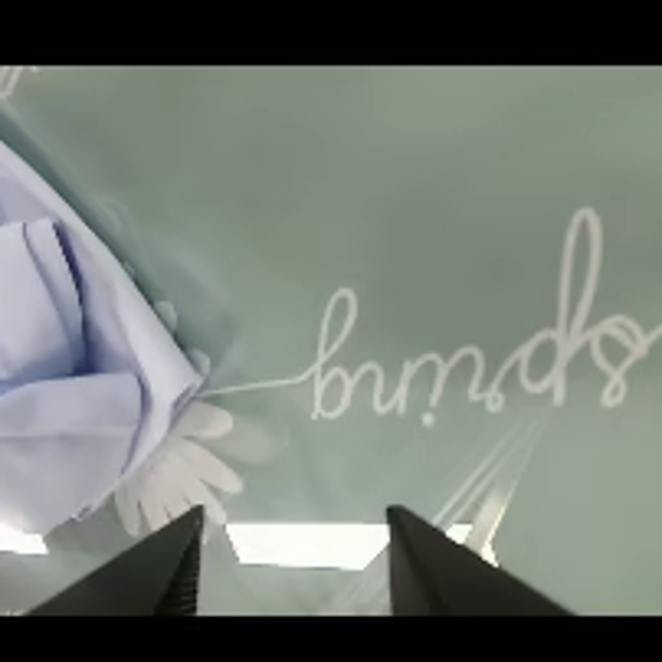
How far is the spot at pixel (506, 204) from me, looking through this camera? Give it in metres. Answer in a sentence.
The spot at pixel (506, 204) has a depth from the camera of 0.179 m.
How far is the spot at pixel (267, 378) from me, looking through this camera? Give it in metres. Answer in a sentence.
The spot at pixel (267, 378) has a depth from the camera of 0.240 m.
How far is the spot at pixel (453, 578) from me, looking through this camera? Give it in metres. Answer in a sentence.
The spot at pixel (453, 578) has a depth from the camera of 0.148 m.
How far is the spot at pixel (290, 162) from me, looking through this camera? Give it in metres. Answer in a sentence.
The spot at pixel (290, 162) has a depth from the camera of 0.207 m.
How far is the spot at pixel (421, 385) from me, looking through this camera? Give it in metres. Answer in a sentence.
The spot at pixel (421, 385) has a depth from the camera of 0.209 m.
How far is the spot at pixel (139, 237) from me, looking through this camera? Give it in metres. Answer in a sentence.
The spot at pixel (139, 237) has a depth from the camera of 0.248 m.
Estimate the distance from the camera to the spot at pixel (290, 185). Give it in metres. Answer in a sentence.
The camera is separated from the spot at pixel (290, 185) by 0.209 m.
